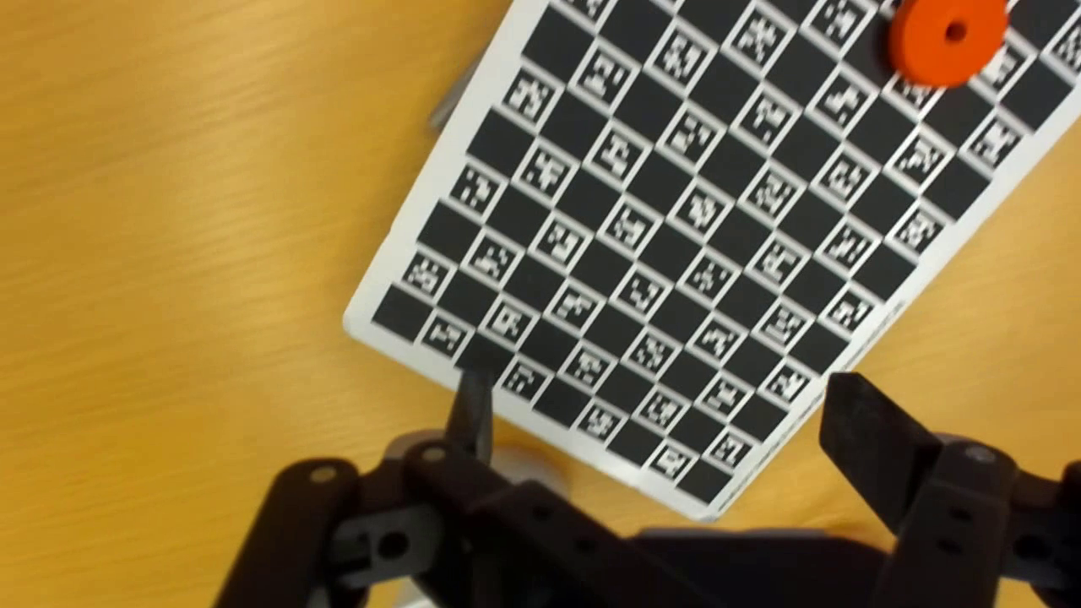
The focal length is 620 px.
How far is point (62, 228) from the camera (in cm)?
27.6
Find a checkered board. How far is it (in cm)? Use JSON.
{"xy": [699, 195], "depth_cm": 24.3}
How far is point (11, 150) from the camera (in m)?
0.265
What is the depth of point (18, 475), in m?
0.321
